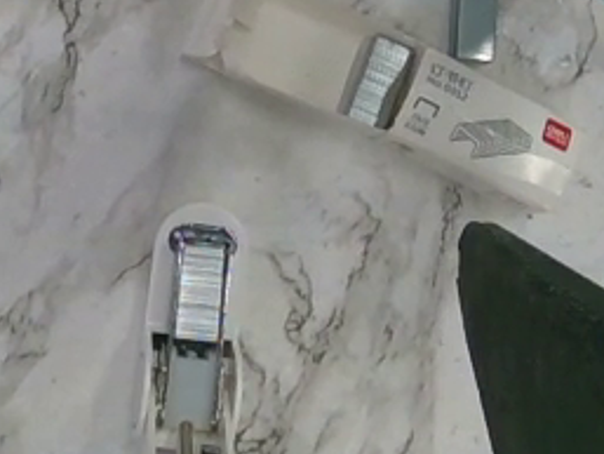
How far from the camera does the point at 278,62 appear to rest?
27.8cm

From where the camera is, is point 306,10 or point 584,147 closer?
point 306,10

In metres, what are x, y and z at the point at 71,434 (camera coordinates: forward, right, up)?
(0.268, -0.067, -0.059)

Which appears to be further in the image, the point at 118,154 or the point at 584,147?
the point at 584,147

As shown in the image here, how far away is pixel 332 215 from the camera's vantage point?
285 mm

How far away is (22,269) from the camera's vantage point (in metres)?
0.263

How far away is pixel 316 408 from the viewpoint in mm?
285

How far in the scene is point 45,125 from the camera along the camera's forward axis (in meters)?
0.264

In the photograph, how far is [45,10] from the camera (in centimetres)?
26.3

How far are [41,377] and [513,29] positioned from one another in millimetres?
181

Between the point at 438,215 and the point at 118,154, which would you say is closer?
the point at 118,154

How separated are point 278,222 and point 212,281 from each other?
0.032 meters

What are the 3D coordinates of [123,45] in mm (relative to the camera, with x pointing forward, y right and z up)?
(269, -53, 54)

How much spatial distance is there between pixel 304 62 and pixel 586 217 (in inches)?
4.10

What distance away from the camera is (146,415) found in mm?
260

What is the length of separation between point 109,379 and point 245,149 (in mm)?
79

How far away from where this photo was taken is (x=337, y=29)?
28.3 centimetres

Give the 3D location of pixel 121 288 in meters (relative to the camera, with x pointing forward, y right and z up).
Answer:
(0.270, -0.053, -0.018)

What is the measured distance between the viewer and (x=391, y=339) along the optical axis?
0.951ft

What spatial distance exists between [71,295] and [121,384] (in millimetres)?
30

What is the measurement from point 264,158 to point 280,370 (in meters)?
0.063
